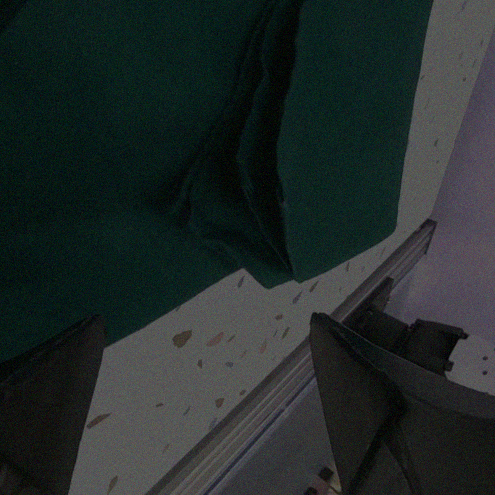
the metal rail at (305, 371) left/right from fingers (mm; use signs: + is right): +108
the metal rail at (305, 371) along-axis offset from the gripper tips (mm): 149
